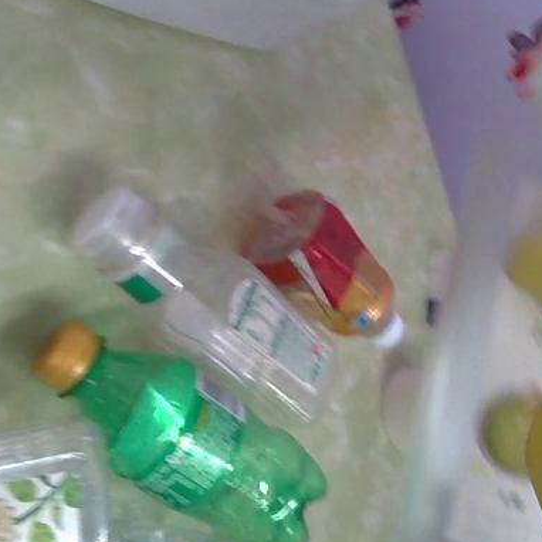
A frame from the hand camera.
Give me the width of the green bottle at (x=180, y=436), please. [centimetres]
5.5

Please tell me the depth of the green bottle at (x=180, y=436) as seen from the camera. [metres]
0.243

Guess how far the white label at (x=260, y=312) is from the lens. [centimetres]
28.6

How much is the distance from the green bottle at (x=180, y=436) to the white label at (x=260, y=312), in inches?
2.9

